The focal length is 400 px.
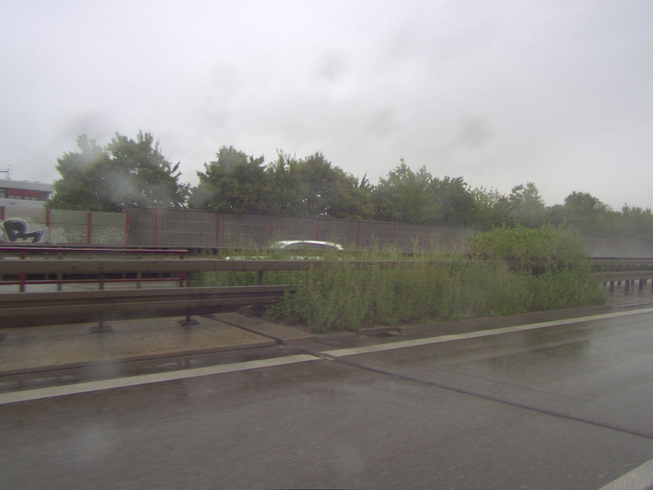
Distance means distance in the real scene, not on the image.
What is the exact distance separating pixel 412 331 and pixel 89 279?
5.97m

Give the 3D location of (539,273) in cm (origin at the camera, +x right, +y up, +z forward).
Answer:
(567, -74, 1085)

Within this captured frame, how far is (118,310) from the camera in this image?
674 cm

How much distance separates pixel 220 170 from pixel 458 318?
76.7 ft

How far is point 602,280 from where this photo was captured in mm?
12266

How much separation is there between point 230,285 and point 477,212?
4029 centimetres

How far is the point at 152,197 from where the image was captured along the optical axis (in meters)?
28.3

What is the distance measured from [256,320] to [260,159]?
78.7 feet

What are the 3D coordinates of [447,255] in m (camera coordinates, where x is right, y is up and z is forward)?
(3.39, -0.29, 11.34)

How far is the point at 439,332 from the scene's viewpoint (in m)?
7.19

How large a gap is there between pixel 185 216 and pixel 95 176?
5754 millimetres

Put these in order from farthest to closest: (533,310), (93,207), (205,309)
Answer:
(93,207) → (533,310) → (205,309)

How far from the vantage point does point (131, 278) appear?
273 inches

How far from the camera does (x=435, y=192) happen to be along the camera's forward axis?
41.0 metres

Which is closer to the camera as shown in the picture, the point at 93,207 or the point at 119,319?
the point at 119,319

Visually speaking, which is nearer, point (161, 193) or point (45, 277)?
point (45, 277)

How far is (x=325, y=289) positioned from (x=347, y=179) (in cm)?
3041

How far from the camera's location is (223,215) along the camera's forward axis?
27.8 metres

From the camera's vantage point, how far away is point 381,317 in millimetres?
7809

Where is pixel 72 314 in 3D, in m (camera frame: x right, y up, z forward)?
(-4.10, -1.08, 6.38)

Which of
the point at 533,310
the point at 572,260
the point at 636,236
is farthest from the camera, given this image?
the point at 636,236

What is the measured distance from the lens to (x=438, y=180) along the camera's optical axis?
42498 mm

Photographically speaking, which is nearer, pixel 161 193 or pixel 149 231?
pixel 149 231
